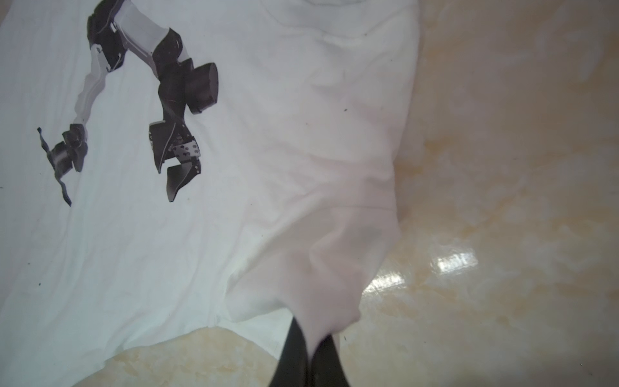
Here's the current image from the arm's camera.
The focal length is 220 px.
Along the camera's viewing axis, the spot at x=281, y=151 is 18 centimetres out.
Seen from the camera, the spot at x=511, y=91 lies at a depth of 13 centimetres.
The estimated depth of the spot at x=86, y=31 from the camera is 25 centimetres.
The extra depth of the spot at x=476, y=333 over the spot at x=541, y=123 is 2 centimetres.
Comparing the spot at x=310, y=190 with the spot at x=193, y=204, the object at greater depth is the spot at x=193, y=204.
